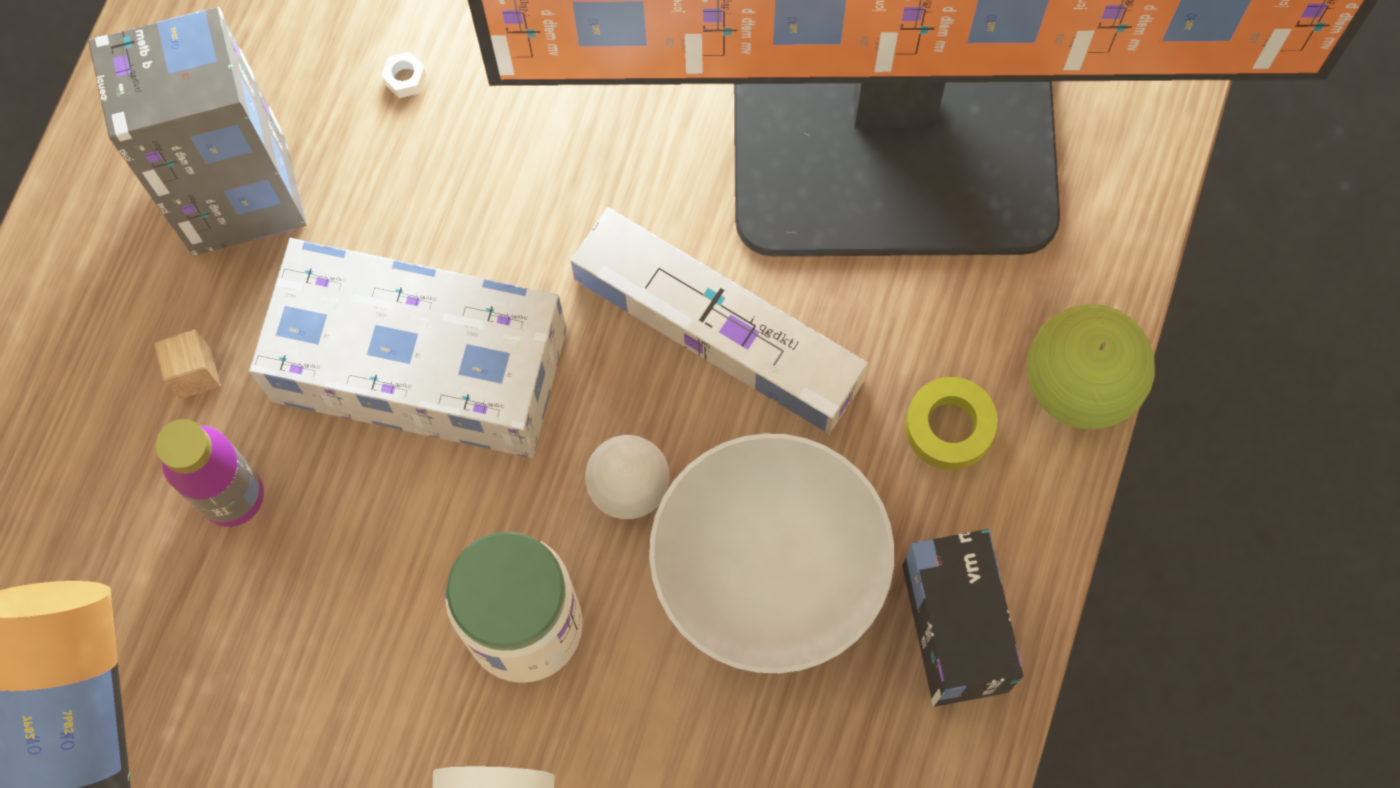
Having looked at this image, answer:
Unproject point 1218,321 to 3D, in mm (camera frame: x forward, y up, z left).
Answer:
(2206, 81, -580)

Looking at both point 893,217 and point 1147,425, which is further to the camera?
point 1147,425

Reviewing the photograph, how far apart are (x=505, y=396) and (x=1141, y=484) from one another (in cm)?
109.9

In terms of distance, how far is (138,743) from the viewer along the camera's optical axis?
1.245 m

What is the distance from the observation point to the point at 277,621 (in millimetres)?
1267

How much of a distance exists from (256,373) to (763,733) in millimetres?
392

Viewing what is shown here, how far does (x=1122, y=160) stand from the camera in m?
1.355

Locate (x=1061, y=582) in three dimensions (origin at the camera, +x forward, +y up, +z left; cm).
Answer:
(126.9, -12.1, -23.3)

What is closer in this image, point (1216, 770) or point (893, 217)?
point (893, 217)

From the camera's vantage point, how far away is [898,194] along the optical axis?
1.338 m

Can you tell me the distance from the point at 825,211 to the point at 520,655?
380mm

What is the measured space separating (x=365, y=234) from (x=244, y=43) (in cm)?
17.2

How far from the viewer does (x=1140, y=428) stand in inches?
85.44

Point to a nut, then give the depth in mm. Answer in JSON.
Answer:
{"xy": [399, 65], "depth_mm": 1374}

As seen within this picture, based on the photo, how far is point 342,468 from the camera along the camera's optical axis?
129.6 cm

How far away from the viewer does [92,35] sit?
1391 millimetres

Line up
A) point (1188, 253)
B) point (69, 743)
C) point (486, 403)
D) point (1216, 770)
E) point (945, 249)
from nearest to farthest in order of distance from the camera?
1. point (69, 743)
2. point (486, 403)
3. point (945, 249)
4. point (1216, 770)
5. point (1188, 253)

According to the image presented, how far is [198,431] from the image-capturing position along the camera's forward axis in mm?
1175
